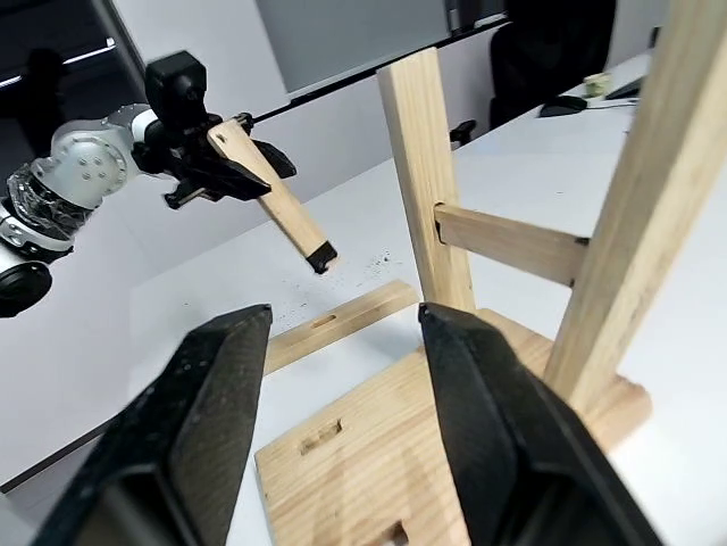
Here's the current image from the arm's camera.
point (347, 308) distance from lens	401 mm
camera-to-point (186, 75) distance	245 mm
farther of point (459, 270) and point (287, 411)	point (287, 411)
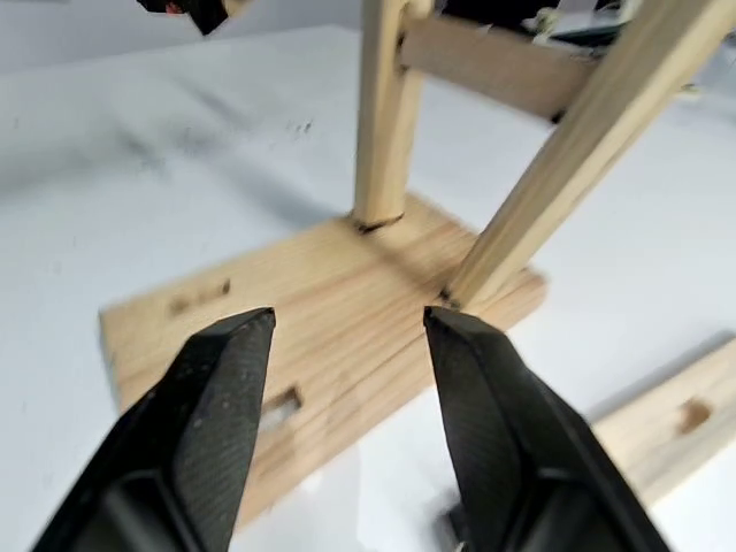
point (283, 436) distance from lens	145 mm
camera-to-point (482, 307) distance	192 mm
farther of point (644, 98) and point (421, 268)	point (421, 268)
